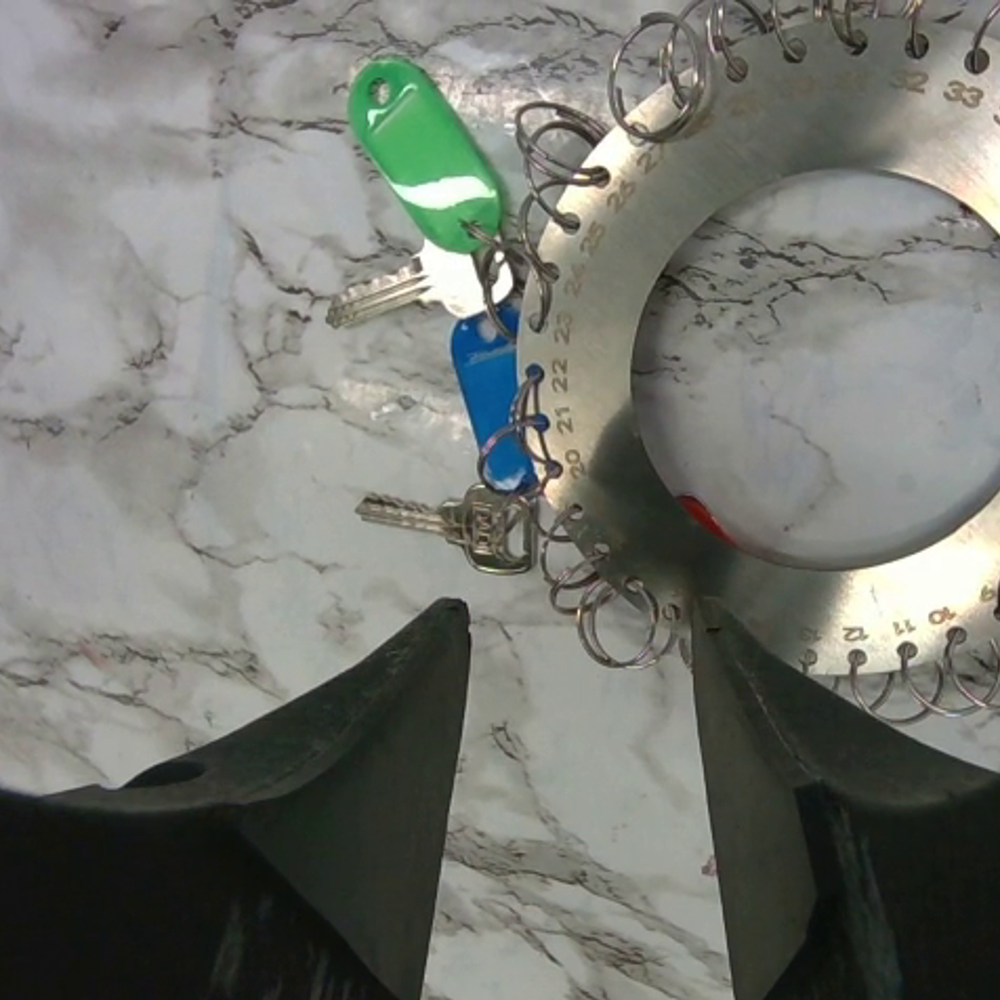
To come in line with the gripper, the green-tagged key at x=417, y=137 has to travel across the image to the right.
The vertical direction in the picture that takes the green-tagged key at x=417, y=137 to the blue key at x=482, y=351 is down.
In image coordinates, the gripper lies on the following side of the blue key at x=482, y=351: right.
